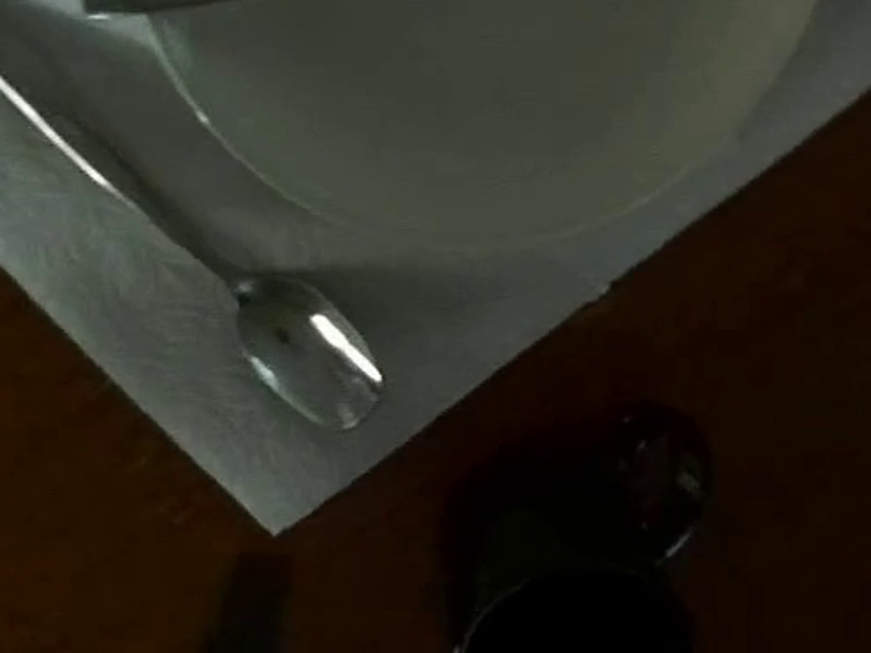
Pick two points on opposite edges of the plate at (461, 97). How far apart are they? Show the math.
Real size ~ 20.4 cm
Edge pixels: (153, 34), (799, 34)
Apparent size = 799 - 153 = 646 px
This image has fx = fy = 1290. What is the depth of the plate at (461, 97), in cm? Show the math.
Distance from the camera = focal length * real size / apparent size = 1290 * 20.4 / 646 = 40.7 cm
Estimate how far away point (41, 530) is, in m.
0.511
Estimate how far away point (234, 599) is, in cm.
14.0
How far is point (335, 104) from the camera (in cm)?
42.6
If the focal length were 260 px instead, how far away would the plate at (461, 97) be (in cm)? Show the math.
Distance from the camera = focal length * real size / apparent size = 260 * 20.4 / 646 = 8.2 cm
